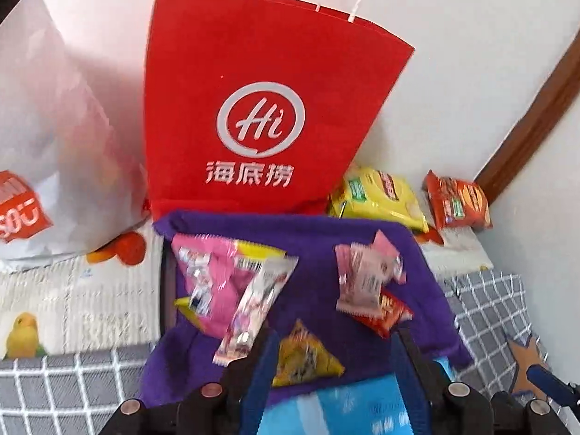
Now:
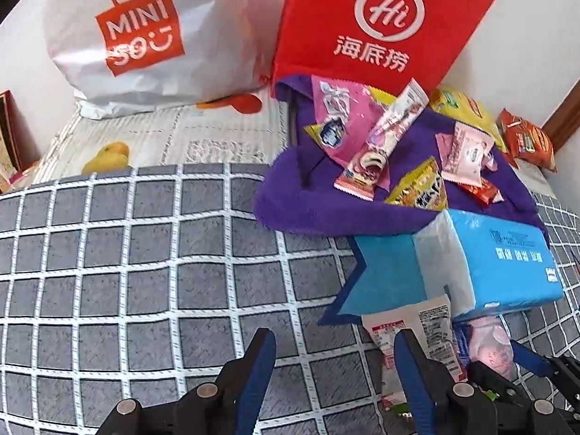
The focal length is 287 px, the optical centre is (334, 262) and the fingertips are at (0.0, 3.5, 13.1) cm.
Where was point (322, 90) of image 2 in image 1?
[183, 261]
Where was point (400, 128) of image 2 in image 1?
[265, 304]
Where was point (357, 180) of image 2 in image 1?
[231, 357]
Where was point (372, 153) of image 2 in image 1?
[238, 336]
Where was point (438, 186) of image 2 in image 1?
[312, 358]
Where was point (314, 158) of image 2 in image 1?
[188, 336]
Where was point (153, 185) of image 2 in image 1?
[61, 379]
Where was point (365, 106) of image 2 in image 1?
[227, 280]
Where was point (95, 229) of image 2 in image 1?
[33, 418]
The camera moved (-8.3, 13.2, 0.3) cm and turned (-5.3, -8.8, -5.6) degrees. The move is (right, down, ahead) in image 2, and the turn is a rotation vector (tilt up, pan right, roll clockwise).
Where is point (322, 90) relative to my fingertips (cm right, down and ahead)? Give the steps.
In image 1: (183, 261)
Lens distortion: too large to triangulate
Estimated depth ≈ 23.9 cm
Right of the camera ≈ -1.2 cm
Down from the camera ≈ -16.5 cm
Offset = (right, down, depth) − fingertips = (-1.2, -16.5, 23.9) − (0.0, 3.5, 13.1) = (-1.2, -20.0, 10.8) cm
Between the fingers? no
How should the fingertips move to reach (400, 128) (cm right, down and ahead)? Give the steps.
In image 1: (265, 304)
Lens distortion: too large to triangulate
Estimated depth ≈ 23.6 cm
Right of the camera ≈ 6.0 cm
Down from the camera ≈ -12.2 cm
Offset = (right, down, depth) − fingertips = (6.0, -12.2, 23.6) − (0.0, 3.5, 13.1) = (6.0, -15.7, 10.5) cm
Between the fingers? no
